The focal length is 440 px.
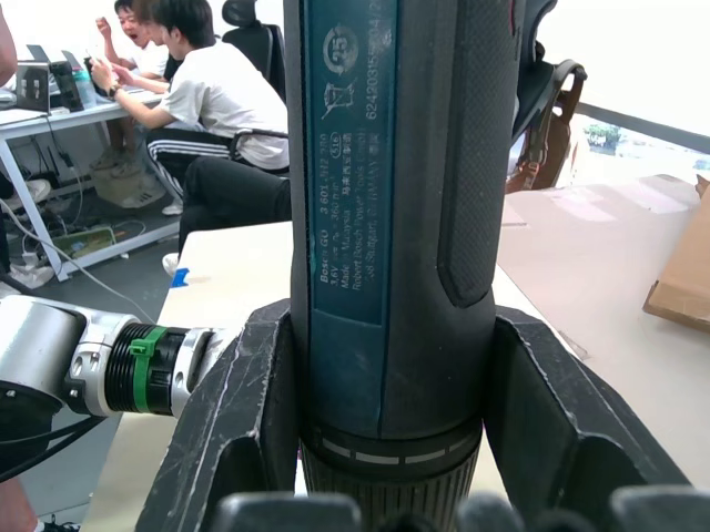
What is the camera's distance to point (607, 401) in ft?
0.197

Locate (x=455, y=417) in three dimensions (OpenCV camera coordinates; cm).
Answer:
(1.7, 2.7, 7.5)

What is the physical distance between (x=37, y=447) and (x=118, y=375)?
0.090 meters

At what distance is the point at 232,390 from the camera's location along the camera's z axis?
2.44 inches

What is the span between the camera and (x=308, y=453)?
3.36 inches

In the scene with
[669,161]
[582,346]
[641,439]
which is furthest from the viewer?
[669,161]

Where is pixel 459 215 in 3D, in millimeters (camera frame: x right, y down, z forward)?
(15, -7, 63)

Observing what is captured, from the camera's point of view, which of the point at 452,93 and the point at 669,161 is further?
the point at 669,161

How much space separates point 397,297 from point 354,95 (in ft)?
0.096

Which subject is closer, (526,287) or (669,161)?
(526,287)

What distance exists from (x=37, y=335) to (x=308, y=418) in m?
0.261

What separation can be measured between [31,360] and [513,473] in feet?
0.944

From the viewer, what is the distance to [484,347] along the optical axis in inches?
2.95

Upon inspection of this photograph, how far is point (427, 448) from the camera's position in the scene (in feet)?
0.245

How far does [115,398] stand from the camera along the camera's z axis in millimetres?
271

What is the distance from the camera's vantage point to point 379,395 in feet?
0.230

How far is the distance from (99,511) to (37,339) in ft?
0.393

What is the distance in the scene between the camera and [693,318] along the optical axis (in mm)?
416

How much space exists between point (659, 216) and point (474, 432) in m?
0.728

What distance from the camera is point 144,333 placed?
28.8cm

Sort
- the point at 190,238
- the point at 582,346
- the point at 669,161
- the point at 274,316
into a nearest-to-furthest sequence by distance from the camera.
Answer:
the point at 274,316 → the point at 582,346 → the point at 190,238 → the point at 669,161

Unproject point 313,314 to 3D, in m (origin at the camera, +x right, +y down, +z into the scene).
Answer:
(-0.007, 0.008, 0.071)
